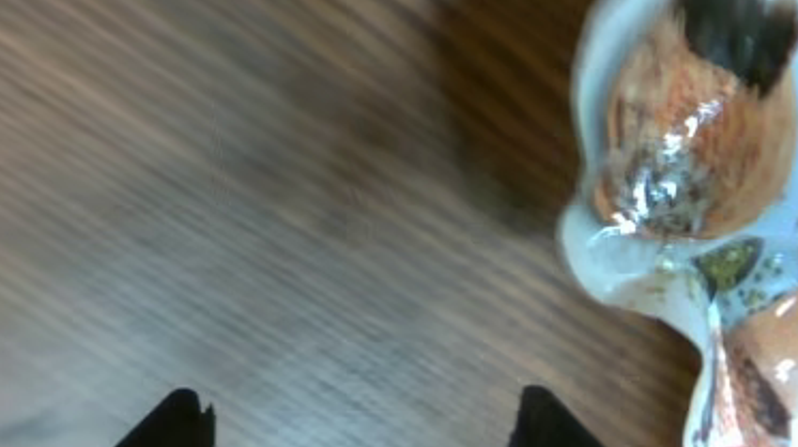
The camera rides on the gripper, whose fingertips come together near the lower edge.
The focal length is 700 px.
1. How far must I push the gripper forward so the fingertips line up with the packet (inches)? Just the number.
0.5
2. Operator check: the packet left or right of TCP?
right
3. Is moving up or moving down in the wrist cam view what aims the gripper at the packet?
up
